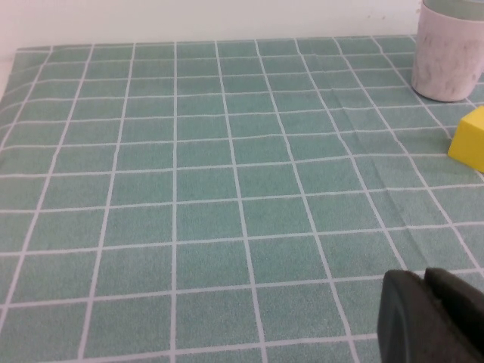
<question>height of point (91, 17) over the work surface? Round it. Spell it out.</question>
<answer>three centimetres</answer>
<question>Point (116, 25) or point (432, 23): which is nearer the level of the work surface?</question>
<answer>point (116, 25)</answer>
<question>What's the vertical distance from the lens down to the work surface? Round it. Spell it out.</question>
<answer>twenty-three centimetres</answer>
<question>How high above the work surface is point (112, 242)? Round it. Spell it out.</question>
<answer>zero centimetres</answer>
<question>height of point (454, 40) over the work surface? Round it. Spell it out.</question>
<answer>seven centimetres</answer>
